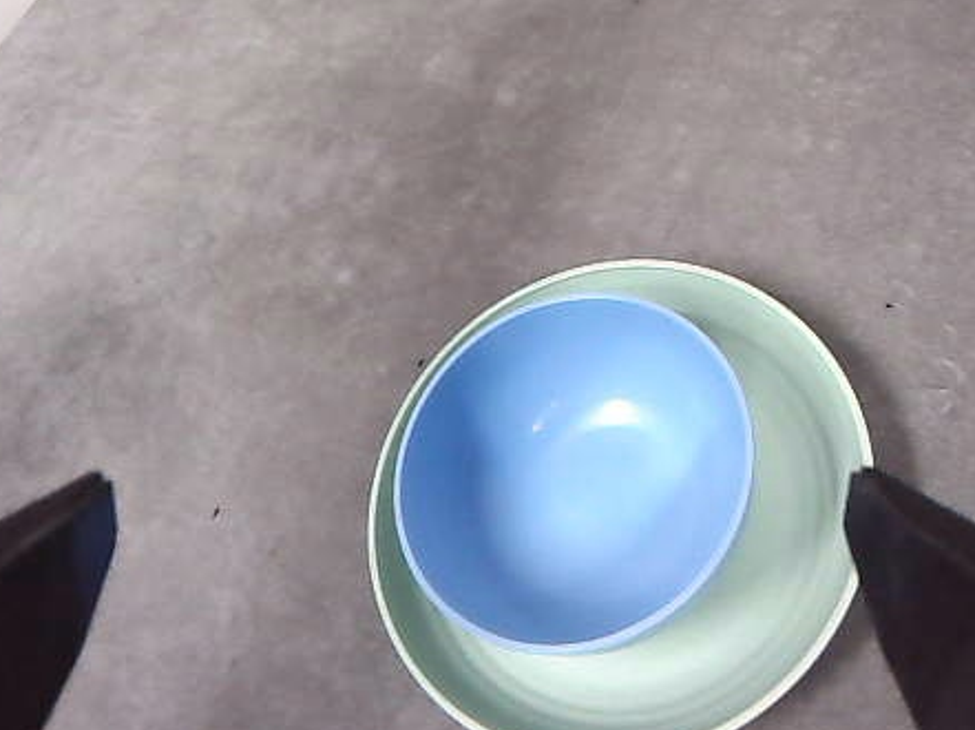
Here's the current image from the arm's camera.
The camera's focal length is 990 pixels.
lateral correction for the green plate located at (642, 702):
right
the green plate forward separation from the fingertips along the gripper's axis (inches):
6.9
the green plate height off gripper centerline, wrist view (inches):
down by 8.1
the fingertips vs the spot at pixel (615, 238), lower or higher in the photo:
lower
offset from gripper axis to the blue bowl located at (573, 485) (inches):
right by 1.5, down by 6.5
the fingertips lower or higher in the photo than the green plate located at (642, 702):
higher
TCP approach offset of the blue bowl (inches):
9.7
